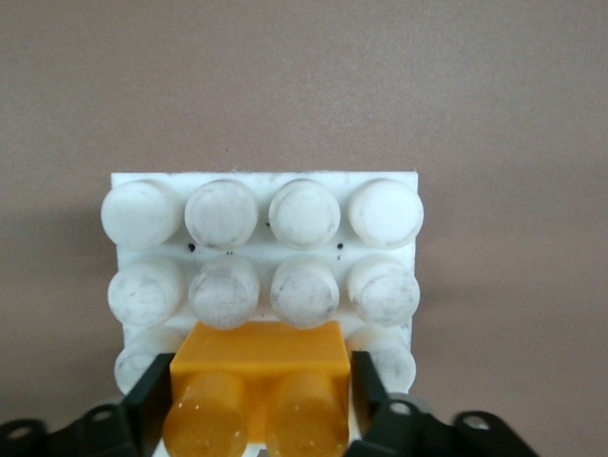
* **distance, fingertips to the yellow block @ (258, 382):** 0.034m
